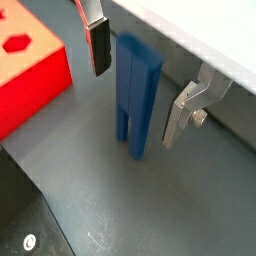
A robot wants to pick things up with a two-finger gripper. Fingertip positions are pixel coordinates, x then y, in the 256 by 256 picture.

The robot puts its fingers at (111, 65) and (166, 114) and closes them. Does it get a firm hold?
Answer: Yes

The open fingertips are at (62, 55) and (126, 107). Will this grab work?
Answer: No

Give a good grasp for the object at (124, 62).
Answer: [[111, 67], [161, 115]]

